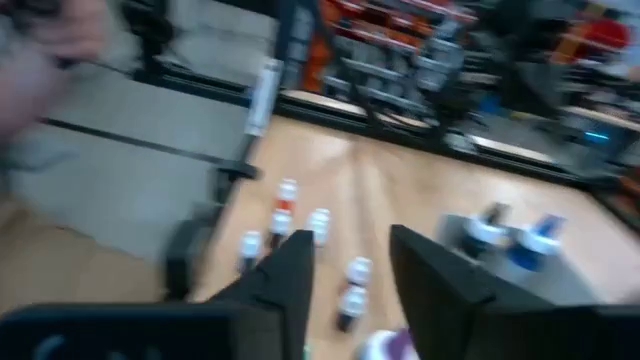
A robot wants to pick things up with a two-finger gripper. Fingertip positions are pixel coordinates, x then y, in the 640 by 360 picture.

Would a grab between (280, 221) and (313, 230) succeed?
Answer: No

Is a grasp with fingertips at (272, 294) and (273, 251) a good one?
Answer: No

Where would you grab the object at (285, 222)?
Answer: [[260, 232], [295, 239]]

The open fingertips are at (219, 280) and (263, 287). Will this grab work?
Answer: No

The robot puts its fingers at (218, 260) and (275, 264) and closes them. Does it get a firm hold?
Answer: Yes

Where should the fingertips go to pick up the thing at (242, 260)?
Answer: [[222, 261], [270, 256]]

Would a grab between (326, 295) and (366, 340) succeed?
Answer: Yes

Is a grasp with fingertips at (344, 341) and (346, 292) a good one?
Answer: Yes

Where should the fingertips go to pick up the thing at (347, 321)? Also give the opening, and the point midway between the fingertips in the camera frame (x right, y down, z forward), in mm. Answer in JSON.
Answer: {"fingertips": [[328, 295], [369, 336]], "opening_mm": 50, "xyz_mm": [24, 120, 291]}

